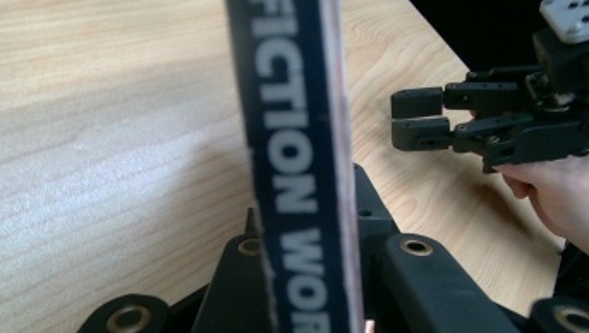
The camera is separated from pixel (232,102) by 23.3cm.
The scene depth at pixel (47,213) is 14.5cm.
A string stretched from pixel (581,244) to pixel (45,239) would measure 36.0cm.
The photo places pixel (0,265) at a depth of 12.9cm.
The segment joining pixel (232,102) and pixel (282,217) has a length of 20.1cm.
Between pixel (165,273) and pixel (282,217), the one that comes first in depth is pixel (282,217).
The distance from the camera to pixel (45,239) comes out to 14.1cm.
